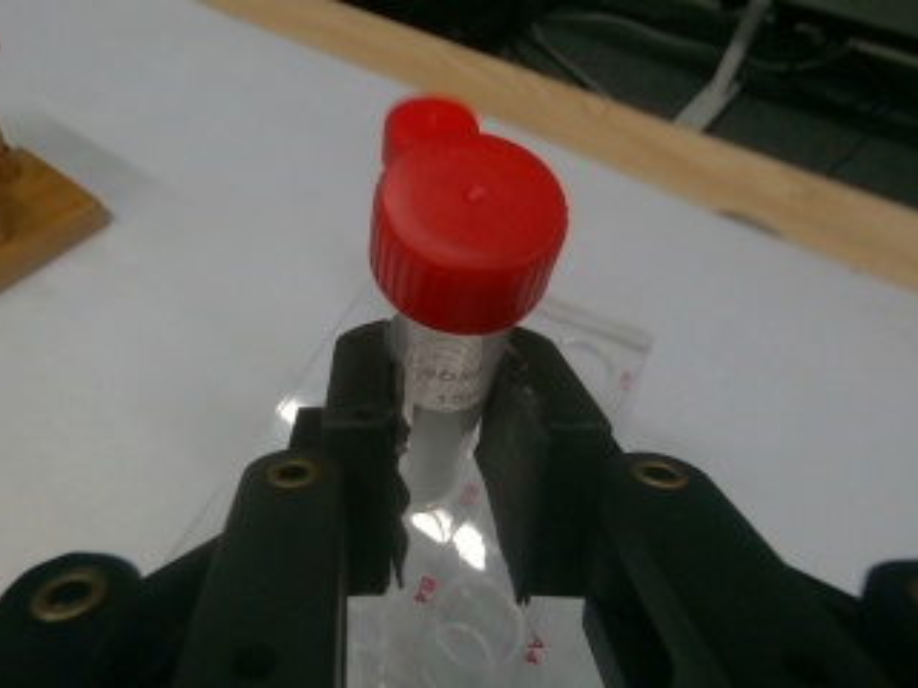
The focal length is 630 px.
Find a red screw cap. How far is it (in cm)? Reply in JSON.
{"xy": [469, 222], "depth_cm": 5.4}
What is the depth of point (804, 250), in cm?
29.5
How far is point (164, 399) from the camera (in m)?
0.239
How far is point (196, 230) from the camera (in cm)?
29.7
